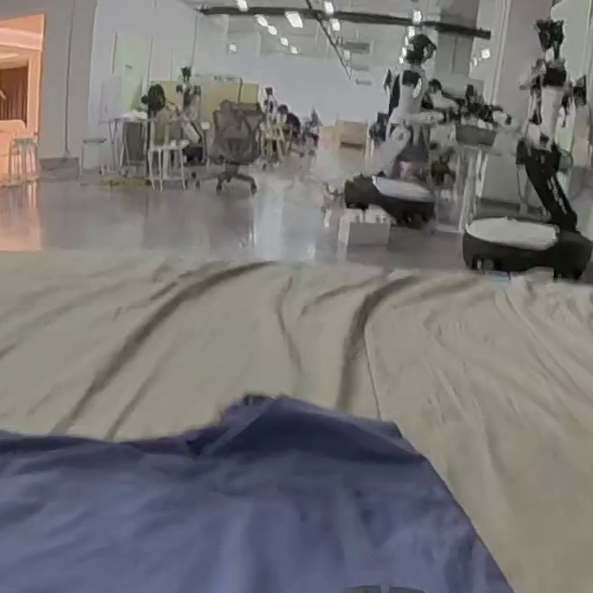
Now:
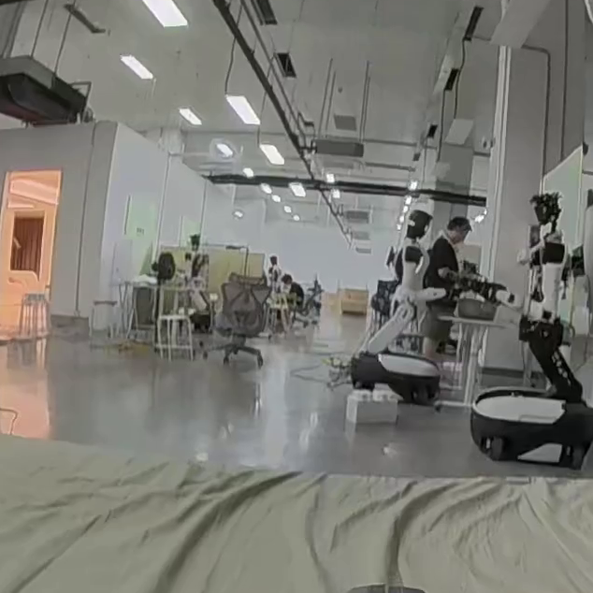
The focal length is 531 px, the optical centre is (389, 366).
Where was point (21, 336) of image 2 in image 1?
[11, 182]
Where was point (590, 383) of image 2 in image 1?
[586, 214]
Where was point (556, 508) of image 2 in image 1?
[531, 301]
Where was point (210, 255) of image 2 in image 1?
[202, 87]
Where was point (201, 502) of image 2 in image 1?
[175, 284]
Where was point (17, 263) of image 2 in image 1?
[3, 113]
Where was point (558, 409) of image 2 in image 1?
[552, 235]
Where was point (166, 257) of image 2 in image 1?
[156, 90]
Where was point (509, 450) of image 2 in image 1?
[500, 274]
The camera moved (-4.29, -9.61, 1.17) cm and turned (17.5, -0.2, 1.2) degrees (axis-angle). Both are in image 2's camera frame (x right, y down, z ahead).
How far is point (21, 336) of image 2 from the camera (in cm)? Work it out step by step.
Match in image 1: (11, 182)
Lens distortion: too large to triangulate
Estimated depth ~ 543.1 cm
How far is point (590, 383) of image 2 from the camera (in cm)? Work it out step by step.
Match in image 1: (586, 214)
Lens distortion: too large to triangulate
Estimated depth ~ 372.2 cm
